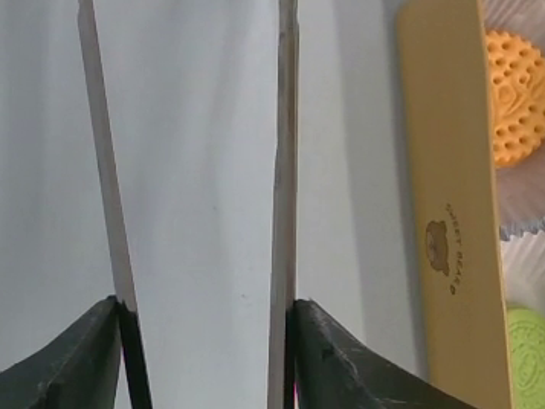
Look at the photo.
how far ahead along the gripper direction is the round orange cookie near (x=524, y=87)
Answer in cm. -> 9.7 cm
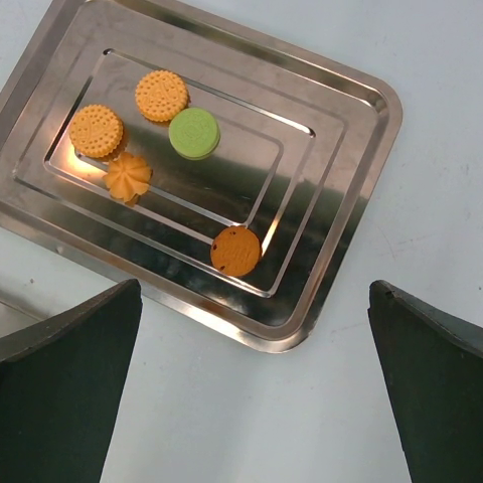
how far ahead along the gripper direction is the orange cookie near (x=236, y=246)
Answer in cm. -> 12.8 cm
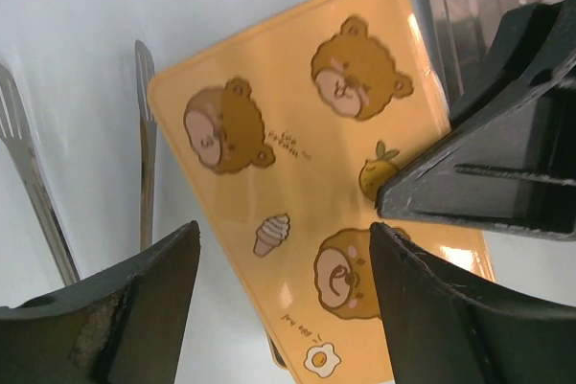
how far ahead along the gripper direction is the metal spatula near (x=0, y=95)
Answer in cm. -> 14.1 cm
